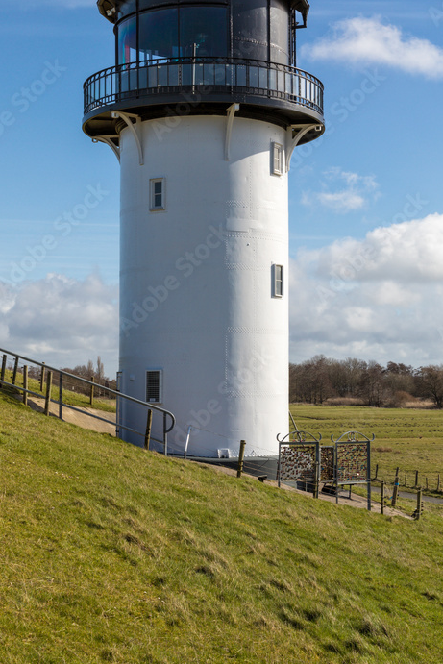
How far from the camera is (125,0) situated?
2614cm

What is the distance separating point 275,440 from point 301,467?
155cm

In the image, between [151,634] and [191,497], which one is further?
[191,497]

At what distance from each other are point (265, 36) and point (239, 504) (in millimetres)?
14922

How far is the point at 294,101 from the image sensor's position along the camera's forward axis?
2572cm

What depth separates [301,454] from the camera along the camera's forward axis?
81.0 feet

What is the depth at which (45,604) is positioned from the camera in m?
10.6

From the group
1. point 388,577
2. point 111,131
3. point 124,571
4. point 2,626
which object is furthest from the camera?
point 111,131

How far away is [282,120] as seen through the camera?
26.5 meters

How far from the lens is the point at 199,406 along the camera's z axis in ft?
82.7

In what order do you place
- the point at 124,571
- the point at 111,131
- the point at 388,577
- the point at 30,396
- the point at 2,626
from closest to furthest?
the point at 2,626 < the point at 124,571 < the point at 388,577 < the point at 30,396 < the point at 111,131

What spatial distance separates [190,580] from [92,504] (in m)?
2.52

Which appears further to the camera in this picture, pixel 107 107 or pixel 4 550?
pixel 107 107

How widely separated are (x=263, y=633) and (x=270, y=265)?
15567mm

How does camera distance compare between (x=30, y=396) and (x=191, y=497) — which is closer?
(x=191, y=497)

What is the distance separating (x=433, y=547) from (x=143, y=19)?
1791 cm

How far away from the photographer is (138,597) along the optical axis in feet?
38.6

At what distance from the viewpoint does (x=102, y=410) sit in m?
31.1

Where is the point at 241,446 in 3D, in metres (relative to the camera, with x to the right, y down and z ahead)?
(0.58, 3.22, 23.25)

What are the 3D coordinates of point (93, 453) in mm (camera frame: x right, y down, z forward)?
(-2832, 2677, 18468)

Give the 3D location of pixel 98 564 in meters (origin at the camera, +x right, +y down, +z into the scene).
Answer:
(-1.79, 3.38, 12.22)

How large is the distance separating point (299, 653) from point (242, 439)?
13361 mm

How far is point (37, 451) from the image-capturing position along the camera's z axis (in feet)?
55.1
